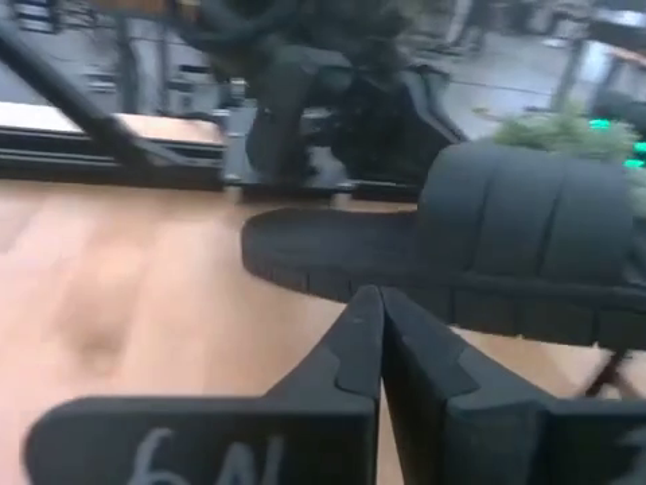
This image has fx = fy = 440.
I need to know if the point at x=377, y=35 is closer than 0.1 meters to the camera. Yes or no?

no

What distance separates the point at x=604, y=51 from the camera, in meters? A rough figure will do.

around 2.74 meters

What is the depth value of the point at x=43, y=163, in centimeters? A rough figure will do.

around 39 centimeters

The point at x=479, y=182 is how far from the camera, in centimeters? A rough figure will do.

around 17 centimeters

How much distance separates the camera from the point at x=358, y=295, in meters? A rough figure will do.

around 0.10 meters

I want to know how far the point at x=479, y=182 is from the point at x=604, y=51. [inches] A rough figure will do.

around 131 inches

